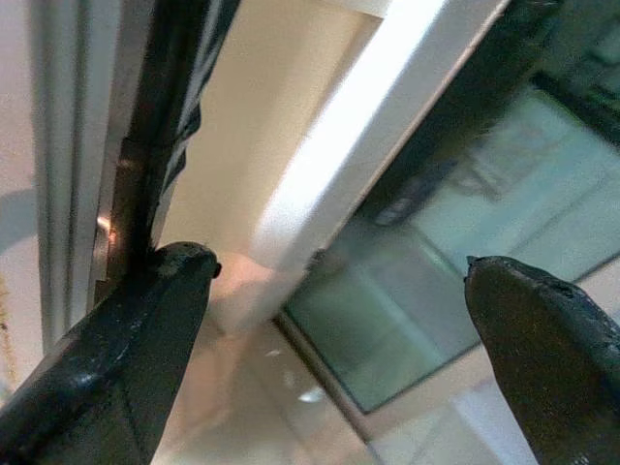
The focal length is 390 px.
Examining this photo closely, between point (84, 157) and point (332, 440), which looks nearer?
point (84, 157)

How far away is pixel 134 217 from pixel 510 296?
80 millimetres

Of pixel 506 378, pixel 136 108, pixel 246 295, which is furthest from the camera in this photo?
pixel 246 295

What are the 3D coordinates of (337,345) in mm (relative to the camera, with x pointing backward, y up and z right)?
(-1003, -303, 74)

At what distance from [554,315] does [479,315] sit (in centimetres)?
2.7

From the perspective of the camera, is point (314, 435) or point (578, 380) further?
point (314, 435)

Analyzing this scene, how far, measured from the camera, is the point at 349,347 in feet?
3.223

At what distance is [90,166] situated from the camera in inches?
2.76

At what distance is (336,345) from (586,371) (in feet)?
3.217

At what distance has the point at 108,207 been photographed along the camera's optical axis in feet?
0.247

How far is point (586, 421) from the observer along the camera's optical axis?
0.064 meters

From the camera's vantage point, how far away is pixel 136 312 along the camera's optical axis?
0.066 metres

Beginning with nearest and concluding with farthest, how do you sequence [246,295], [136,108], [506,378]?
1. [136,108]
2. [506,378]
3. [246,295]

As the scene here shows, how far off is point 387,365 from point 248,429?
1.131ft

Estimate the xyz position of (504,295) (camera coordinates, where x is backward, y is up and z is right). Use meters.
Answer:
(-0.086, -0.015, 0.043)

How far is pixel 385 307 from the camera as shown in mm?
920

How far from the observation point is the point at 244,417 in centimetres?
84.6

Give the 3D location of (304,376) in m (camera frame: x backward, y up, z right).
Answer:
(-0.961, -0.367, -0.010)

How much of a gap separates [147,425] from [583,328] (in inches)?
3.02

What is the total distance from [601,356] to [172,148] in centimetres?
7.9

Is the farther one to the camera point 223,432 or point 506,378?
point 223,432

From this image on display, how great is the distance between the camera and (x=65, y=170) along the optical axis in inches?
2.77

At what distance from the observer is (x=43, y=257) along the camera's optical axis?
0.085 meters
